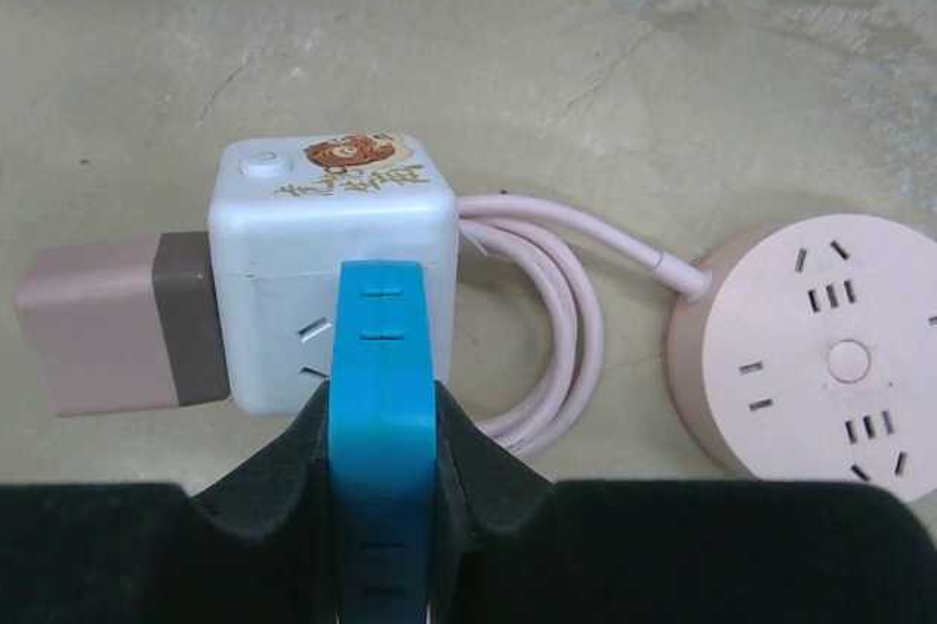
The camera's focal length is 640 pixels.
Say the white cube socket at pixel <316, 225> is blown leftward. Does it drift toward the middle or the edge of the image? the edge
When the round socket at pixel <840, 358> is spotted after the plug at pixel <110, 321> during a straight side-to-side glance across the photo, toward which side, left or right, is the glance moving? right
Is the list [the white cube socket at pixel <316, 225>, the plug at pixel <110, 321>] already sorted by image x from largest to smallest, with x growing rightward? yes
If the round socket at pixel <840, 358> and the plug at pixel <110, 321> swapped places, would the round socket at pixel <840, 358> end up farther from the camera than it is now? no
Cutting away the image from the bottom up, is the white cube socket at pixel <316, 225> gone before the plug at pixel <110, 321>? no
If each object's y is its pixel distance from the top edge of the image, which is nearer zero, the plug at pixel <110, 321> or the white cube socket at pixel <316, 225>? the white cube socket
